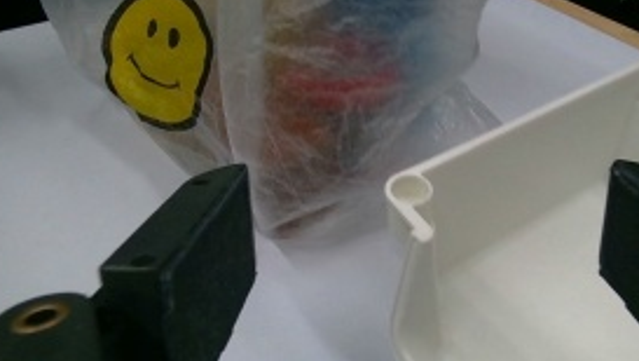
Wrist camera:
Input: I'd like the distance from the camera to point [272, 280]. Report lengths in cm. Answer in JSON.
Output: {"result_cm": 27.9}
Input: Measure the straight-line distance from point [623, 10] to point [272, 280]. Report lengths in cm. Answer in JSON.
Output: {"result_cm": 172.2}
Input: Depth to point [408, 8], please. Report lengths in cm. Answer in JSON.
Output: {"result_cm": 21.1}
